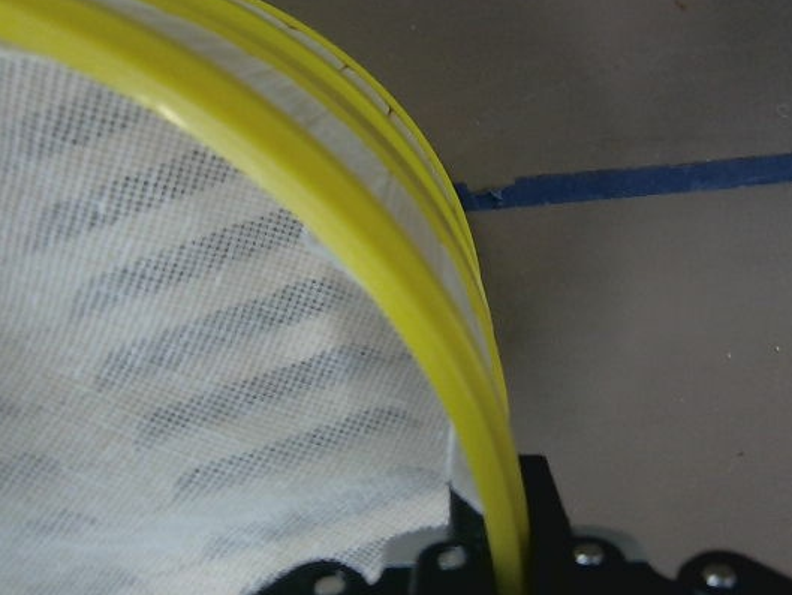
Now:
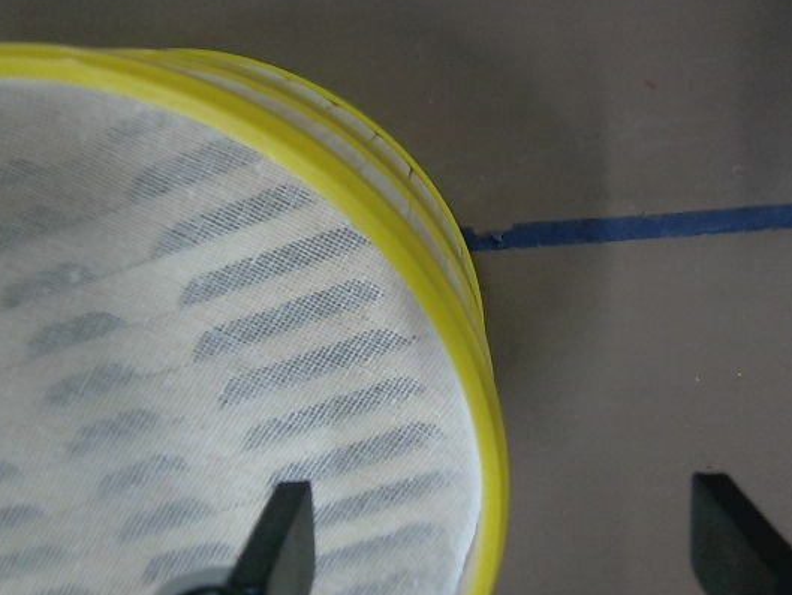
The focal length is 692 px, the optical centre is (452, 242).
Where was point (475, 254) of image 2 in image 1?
[470, 214]
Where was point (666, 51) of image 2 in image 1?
out of view
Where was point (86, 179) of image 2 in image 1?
out of view
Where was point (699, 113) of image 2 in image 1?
[740, 36]
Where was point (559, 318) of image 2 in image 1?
[568, 292]
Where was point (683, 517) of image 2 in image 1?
[709, 510]
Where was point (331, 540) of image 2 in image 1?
out of view
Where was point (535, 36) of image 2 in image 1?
out of view
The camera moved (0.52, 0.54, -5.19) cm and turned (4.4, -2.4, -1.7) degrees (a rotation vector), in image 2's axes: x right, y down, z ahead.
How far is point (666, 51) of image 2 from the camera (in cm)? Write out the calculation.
Same point in image 1: out of view, so can't triangulate
Depth ≈ 26.5 cm
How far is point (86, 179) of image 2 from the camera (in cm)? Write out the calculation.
Same point in image 1: out of view, so can't triangulate
Depth ≈ 18.1 cm
